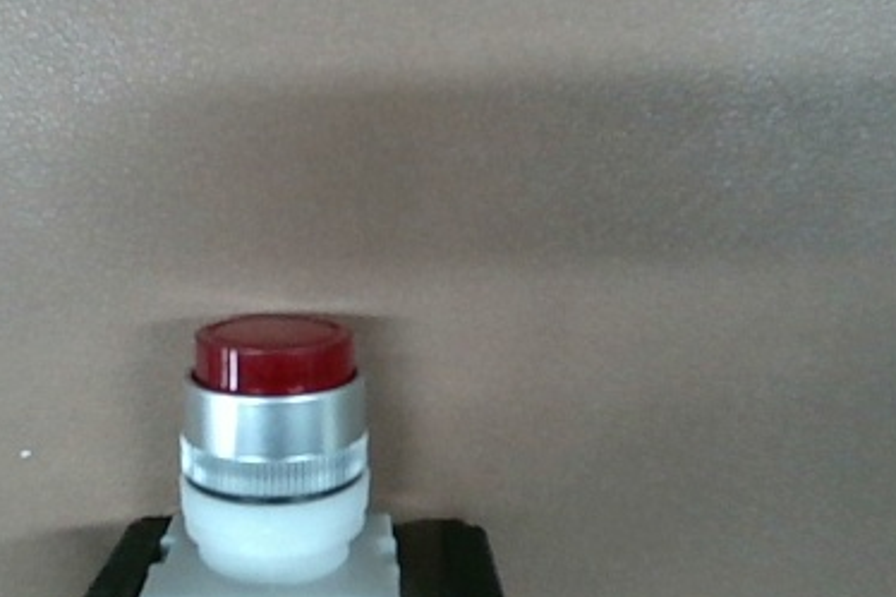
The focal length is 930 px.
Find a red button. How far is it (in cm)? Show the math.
Location: (250, 353)
Endpoints: (197, 354), (353, 354)
Size in pixels = 353 - 197 = 156 px
Real size ≈ 2.2 cm
Distance = focal length × real size / size in pixels = 930 × 2.2 / 156 = 13.1 cm
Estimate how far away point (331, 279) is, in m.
0.150
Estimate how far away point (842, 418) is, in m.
0.157
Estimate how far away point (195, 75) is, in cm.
14.5
